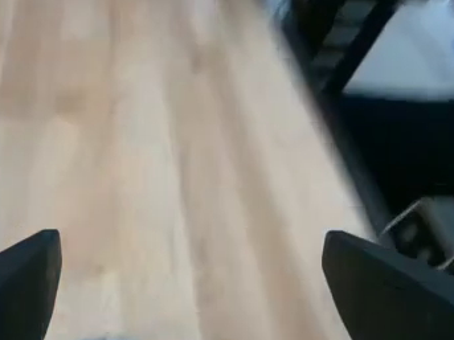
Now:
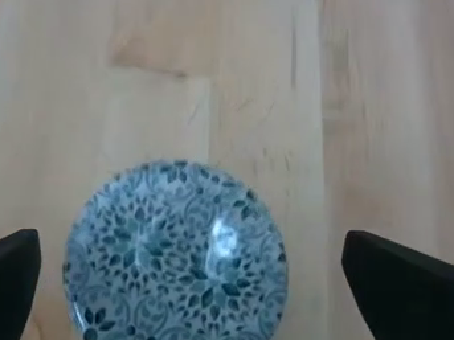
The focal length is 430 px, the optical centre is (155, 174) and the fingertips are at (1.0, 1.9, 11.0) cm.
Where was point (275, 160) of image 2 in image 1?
[167, 326]
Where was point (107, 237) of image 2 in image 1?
out of view
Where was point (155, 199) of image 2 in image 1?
out of view
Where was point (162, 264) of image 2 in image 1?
out of view
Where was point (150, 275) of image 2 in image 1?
out of view
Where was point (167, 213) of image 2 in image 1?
out of view
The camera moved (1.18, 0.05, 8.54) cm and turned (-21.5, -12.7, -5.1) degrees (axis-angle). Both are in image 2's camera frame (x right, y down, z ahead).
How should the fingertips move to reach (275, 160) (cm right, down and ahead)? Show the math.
Same point in image 1: (167, 326)
Lens distortion: small
Corrected for the turn = (167, 326) rotated by (21.5, 12.7, 5.1) degrees = (256, 165)
Shift in x = 256 - 275 = -19 px
Pixels from centre = 256 - 155 = 101 px
Depth = (focal length * move right - pixels from centre * move ahead) / shift = (430 * 1.18 - 101 * 8.54) / (-19) = (507.4 - 862.54) / (-19) = -355.14 / (-19) = 18.7 cm
Right of the camera = (x - centre x) * depth / focal length = (275 - 155) * 18.7 / 430 = 5.2 cm
Down from the camera = (y - centre y) * depth / focal length = (160 - 174) * 18.7 / 430 = -0.6 cm
From the fingertips = (right, down, depth) - fingertips = (5.2, -0.6, 18.7) - (1.0, 1.9, 11.0) = (4.2, -2.5, 7.7) cm
Would closing now pinch that exact spot? no
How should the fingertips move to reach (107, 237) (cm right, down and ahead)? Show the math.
Same point in image 1: out of view, so can't triangulate
Estimated depth ~ 12.4 cm
Right of the camera = (x - centre x) * depth / focal length = (107 - 155) * 12.4 / 430 = -1.4 cm
Down from the camera = (y - centre y) * depth / focal length = (237 - 174) * 12.4 / 430 = 1.8 cm
From the fingertips = (right, down, depth) - fingertips = (-1.4, 1.8, 12.4) - (1.0, 1.9, 11.0) = (-2.4, -0.1, 1.4) cm
Would closing now pinch that exact spot? maybe
